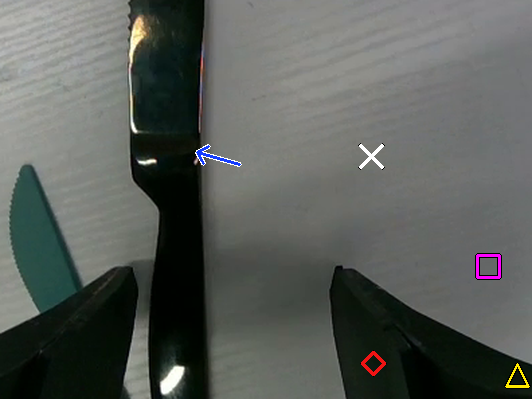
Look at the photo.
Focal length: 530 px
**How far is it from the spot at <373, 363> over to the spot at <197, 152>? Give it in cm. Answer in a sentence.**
The spot at <373, 363> and the spot at <197, 152> sit about 7.0 cm from each other.

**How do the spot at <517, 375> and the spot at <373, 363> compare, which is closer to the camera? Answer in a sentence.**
Comparing the spot at <517, 375> and the spot at <373, 363>, the smaller distance from the camera belongs to the spot at <517, 375>.

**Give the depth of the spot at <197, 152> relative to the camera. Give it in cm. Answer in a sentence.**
Along the camera's viewing axis, the spot at <197, 152> is 14.1 cm out.

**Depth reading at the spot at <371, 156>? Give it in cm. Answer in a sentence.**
In camera coordinates, the spot at <371, 156> has a depth of 14.7 cm.

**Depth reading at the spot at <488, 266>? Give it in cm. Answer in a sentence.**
In camera coordinates, the spot at <488, 266> has a depth of 15.6 cm.

